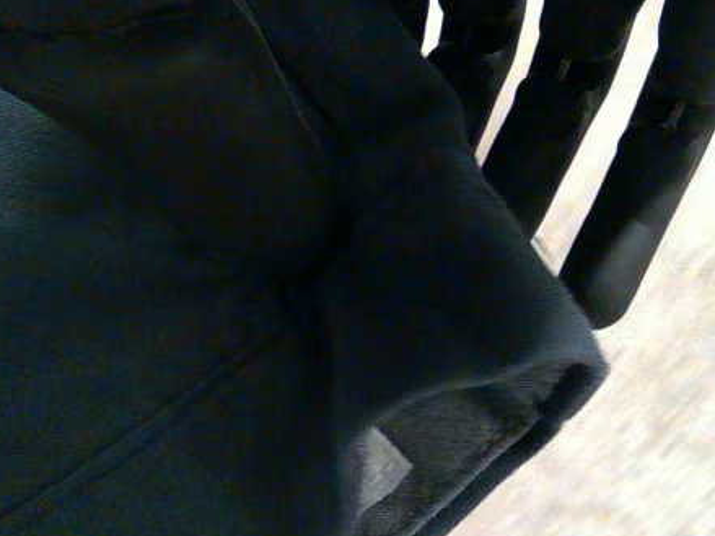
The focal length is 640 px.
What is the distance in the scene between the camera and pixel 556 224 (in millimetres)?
615

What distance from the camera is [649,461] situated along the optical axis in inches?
22.04

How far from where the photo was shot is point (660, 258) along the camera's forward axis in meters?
0.580

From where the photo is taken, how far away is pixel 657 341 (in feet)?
1.875

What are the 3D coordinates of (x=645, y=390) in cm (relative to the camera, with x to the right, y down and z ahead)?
(26.5, 11.2, 56.9)

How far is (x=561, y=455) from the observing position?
585 millimetres

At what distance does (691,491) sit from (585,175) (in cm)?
30.7

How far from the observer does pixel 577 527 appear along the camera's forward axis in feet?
1.877

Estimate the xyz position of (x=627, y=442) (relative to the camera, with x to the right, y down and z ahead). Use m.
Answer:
(0.249, 0.160, 0.568)

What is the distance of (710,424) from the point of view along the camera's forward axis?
1.797 feet

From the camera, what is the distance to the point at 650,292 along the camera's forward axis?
0.579m

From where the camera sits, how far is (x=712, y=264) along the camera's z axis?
565mm

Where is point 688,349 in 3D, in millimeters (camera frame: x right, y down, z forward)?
(301, 74, 562)
